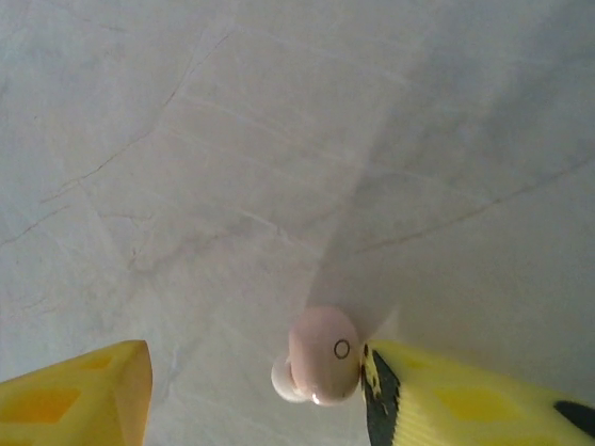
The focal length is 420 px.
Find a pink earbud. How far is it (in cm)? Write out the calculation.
Location: (319, 370)
Edge pixels: (314, 401), (318, 307)
Size in the image = √((318 − 314)² + (401 − 307)²) = 94 px
Real size ≈ 2.1 cm
Distance = focal length × real size ÷ size in the image = 420 × 2.1 ÷ 94 = 9.4 cm
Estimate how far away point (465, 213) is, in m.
0.083
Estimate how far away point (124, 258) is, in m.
0.146
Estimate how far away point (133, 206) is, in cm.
14.0
